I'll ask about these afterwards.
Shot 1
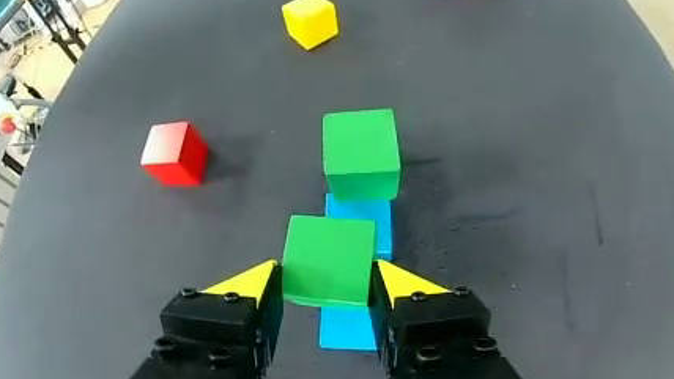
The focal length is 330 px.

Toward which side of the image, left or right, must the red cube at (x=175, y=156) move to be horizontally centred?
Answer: Right
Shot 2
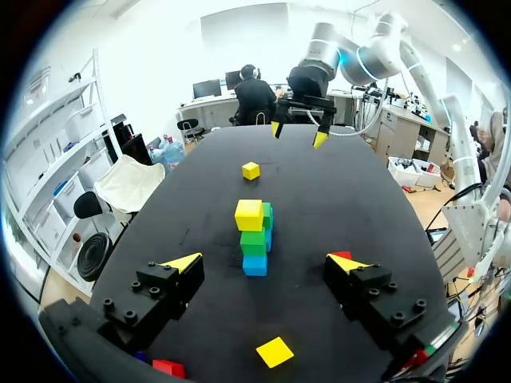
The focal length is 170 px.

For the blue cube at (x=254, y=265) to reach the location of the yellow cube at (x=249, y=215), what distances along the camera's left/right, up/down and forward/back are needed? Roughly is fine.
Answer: 0 inches left; 3 inches up; 0 inches back
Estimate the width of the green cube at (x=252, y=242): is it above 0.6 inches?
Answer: Yes
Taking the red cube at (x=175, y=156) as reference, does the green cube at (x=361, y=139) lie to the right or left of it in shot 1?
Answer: Right
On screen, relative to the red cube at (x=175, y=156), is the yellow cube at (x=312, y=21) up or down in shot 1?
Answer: Up
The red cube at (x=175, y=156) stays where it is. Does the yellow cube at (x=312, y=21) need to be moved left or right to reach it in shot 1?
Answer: Left
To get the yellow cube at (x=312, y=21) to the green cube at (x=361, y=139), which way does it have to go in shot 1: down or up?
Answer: Down
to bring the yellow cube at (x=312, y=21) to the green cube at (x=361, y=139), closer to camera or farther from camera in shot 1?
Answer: Closer
